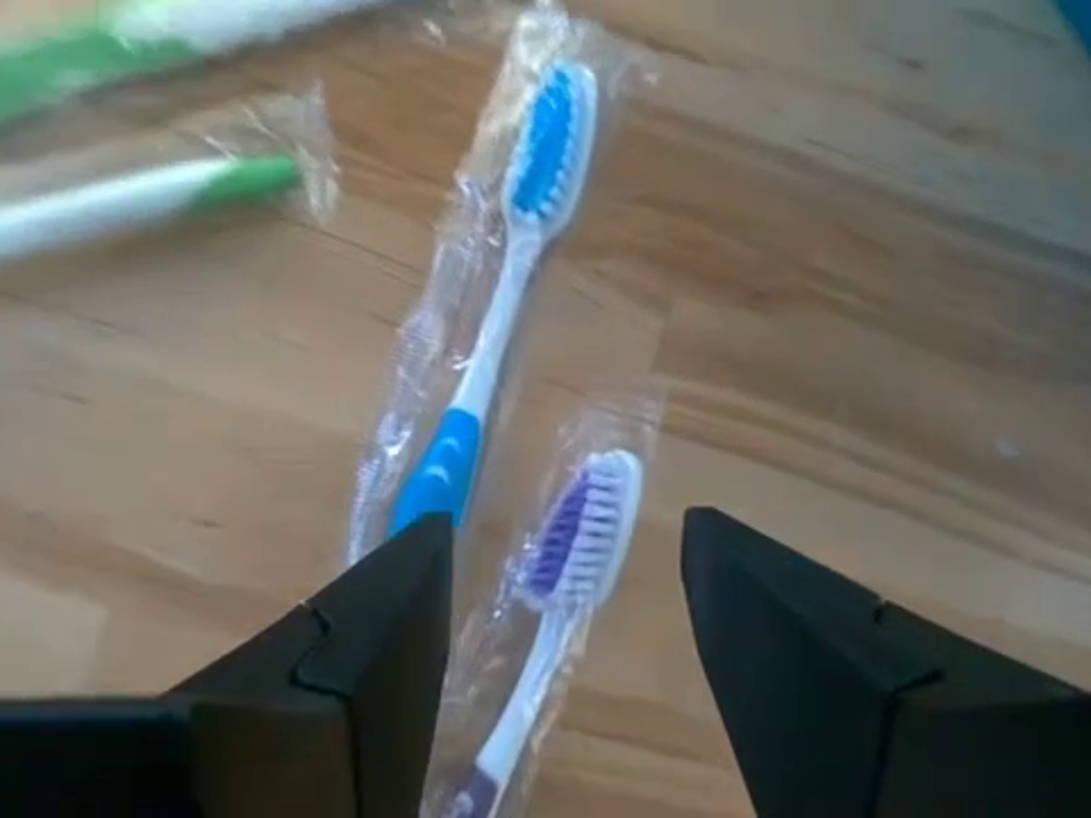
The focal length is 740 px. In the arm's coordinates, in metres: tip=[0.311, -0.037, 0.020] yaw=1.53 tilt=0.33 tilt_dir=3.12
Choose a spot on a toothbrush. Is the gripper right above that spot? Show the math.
Toothbrush: pixel (544, 178)
Spot straight below the gripper: (570, 508)
Gap right in the image: about -0.004 m
Gap up in the image: about 0.058 m
Image right, in the arm's axes = (cos(yaw), sin(yaw)) = (cos(1.53), sin(1.53)) = (0.041, 0.999)
Image up, in the arm's axes = (-sin(yaw), cos(yaw)) = (-0.999, 0.041)
Move = gap right * image right + gap up * image up = -0.004 * (0.041, 0.999) + 0.058 * (-0.999, 0.041) = (-0.058, -0.002) m
Goal = tip + move = (0.311, -0.037) + (-0.058, -0.002) = (0.253, -0.039) m
Length of the move = sqrt((-0.058)^2 + (-0.002)^2) = 0.058 m
Lined up (within 0.02 m)? 0.058 >= 0.02, so no
